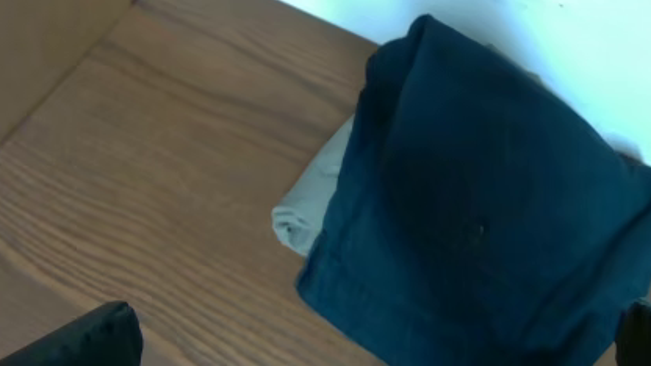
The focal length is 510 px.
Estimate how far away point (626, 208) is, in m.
0.396
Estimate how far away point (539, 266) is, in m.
0.383
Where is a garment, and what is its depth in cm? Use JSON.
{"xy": [479, 266], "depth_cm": 37.9}
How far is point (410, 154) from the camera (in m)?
0.397
